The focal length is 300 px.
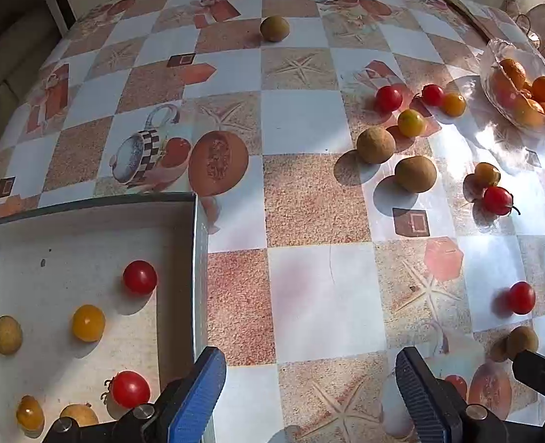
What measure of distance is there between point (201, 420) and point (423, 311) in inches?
5.53

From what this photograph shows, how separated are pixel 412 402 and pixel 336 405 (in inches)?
2.85

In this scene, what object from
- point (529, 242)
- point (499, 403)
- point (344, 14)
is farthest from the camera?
point (344, 14)

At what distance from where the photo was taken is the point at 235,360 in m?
0.15

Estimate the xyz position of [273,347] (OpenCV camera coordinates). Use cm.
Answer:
(0.0, 6.8, 15.4)

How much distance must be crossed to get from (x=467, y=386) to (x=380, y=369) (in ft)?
0.21

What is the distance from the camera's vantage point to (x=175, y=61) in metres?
0.25

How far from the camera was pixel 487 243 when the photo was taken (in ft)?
0.58

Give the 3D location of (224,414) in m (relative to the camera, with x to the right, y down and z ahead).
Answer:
(-0.030, 0.103, 0.140)

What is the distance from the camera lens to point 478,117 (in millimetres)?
225

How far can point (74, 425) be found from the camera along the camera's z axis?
62 mm

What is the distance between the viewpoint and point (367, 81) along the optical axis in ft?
0.77

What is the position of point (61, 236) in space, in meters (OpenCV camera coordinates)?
(-0.151, 0.004, 0.178)

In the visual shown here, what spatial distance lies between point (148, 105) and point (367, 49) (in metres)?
0.21

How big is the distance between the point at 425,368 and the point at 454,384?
9.7cm

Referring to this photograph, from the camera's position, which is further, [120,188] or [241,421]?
[120,188]

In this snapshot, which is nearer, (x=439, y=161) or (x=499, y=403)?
(x=499, y=403)

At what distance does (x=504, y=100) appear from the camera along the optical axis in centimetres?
20.7

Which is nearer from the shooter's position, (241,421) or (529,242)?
(241,421)

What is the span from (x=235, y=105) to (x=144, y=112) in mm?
77

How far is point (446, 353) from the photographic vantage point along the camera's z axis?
5.83 inches

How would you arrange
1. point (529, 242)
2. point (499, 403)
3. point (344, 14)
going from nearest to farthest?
point (499, 403) → point (529, 242) → point (344, 14)

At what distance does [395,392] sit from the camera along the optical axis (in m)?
0.14
